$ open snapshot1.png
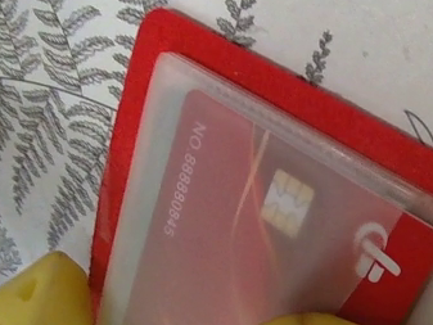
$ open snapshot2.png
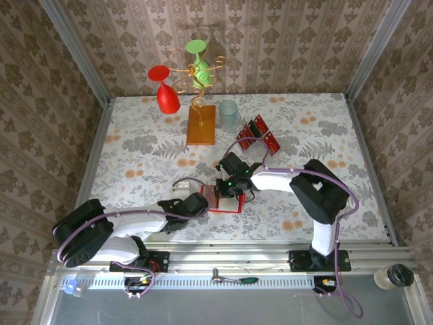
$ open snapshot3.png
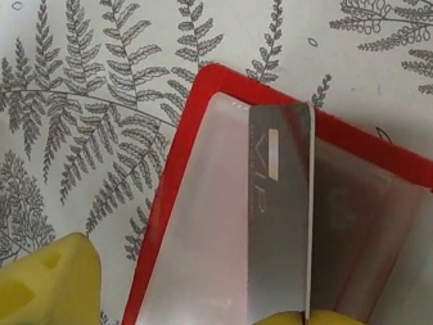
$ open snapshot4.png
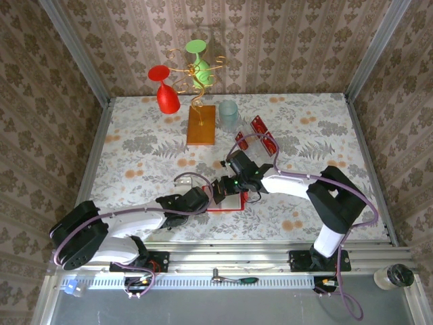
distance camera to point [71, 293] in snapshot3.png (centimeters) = 13
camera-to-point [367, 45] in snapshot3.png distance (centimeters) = 12
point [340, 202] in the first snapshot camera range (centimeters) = 8
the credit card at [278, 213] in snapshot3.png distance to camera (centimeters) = 10
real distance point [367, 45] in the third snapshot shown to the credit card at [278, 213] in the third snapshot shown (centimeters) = 5
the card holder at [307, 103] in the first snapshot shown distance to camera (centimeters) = 9
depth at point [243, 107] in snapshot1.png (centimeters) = 9
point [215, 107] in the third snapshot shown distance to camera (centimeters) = 14
